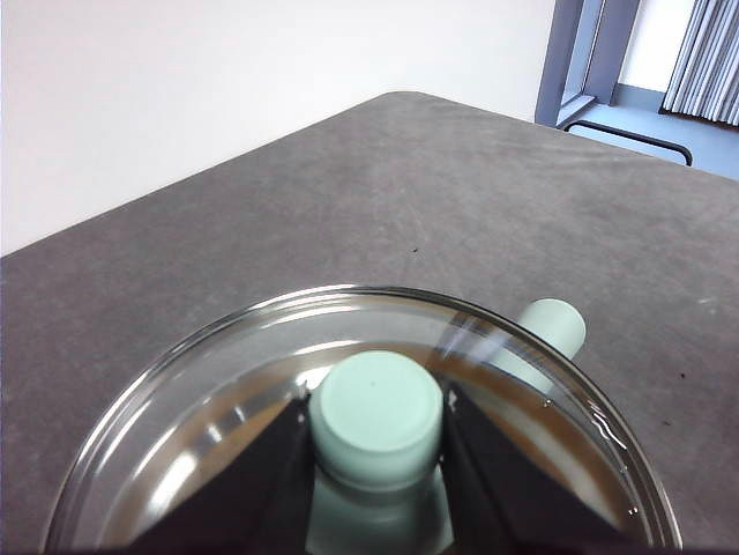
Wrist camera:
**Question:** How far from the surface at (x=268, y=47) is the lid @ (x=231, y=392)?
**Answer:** 56.8cm

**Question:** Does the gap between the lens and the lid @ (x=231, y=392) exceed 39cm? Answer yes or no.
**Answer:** no

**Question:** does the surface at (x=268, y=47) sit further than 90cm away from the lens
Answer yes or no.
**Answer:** no

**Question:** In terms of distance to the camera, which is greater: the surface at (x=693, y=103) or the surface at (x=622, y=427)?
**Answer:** the surface at (x=693, y=103)

